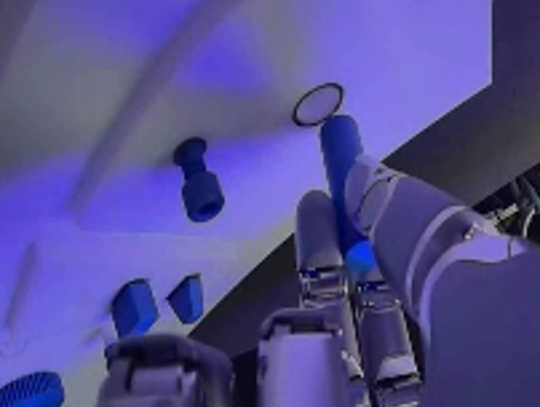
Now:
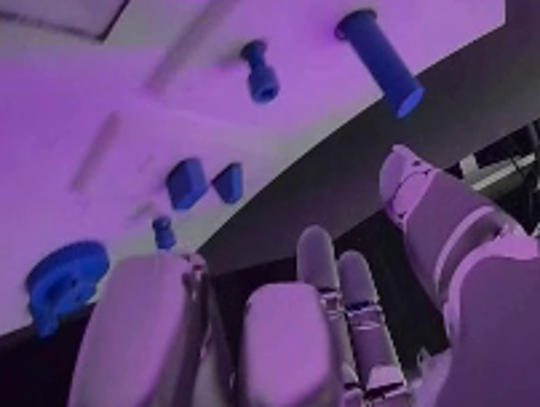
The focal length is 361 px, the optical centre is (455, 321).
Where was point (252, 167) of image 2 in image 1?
[213, 275]
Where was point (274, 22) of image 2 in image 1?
[212, 111]
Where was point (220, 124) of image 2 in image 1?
[164, 238]
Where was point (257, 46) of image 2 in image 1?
[194, 146]
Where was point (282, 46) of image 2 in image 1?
[224, 143]
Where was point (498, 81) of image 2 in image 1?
[482, 144]
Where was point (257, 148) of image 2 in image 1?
[216, 255]
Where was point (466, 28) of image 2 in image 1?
[447, 93]
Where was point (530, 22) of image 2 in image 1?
[518, 79]
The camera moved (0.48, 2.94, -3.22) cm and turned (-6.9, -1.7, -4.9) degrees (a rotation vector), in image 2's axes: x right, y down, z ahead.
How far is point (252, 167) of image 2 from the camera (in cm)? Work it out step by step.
Same point in image 1: (213, 275)
Lens distortion: too large to triangulate
Estimated depth ≈ 23.0 cm
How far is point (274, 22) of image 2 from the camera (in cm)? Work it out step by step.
Same point in image 1: (212, 111)
Lens distortion: too large to triangulate
Estimated depth ≈ 12.0 cm
